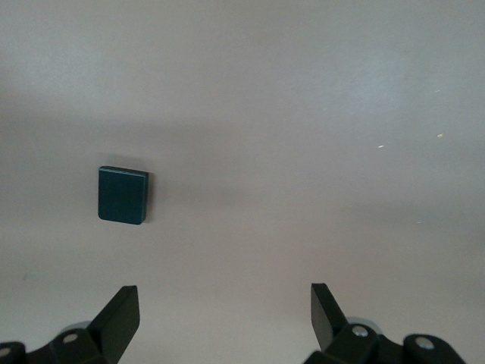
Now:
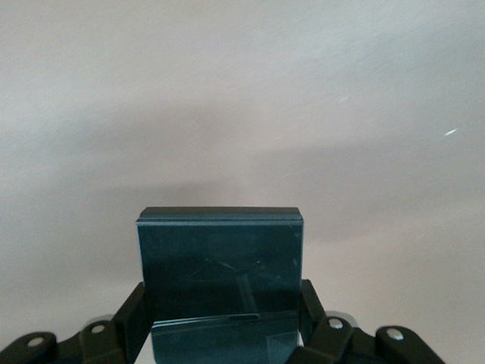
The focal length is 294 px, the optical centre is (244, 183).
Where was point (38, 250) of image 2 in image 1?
[130, 142]
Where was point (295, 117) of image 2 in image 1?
[294, 110]
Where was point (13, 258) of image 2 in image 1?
[115, 142]
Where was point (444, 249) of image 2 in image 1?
[362, 218]
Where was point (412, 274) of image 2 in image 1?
[340, 228]
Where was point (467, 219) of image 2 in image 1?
[379, 202]
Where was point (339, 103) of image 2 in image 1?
[320, 109]
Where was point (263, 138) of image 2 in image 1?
[274, 116]
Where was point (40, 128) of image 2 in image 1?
[159, 75]
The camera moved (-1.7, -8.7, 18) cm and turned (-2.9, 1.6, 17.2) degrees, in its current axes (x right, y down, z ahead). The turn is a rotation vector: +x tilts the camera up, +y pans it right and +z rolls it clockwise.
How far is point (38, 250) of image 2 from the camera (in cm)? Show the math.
In image 1: (130, 142)
Lens distortion: small
Without the rotation = (130, 142) rotated by (2.9, -1.6, -17.2) degrees = (110, 164)
Disparity in y = 164 - 250 = -86 px
Pixels from centre = 164 - 183 = -19 px
Depth = (focal length · move down - pixels from centre · move ahead) / disparity = (294 · (-8.7) - (-19) · 18) / (-86) = (-2557.8 - (-342)) / (-86) = -2215.8 / (-86) = 25.8 cm
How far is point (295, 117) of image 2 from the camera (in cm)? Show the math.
In image 1: (294, 110)
Lens distortion: small
Without the rotation = (294, 110) rotated by (2.9, -1.6, -17.2) degrees = (260, 84)
Disparity in x = 260 - 295 = -35 px
Pixels from centre = 260 - 244 = 16 px
Depth = (focal length · move right - pixels from centre · move ahead) / disparity = (294 · (-1.7) - 16 · 18) / (-35) = (-499.8 - 288) / (-35) = -787.8 / (-35) = 22.5 cm
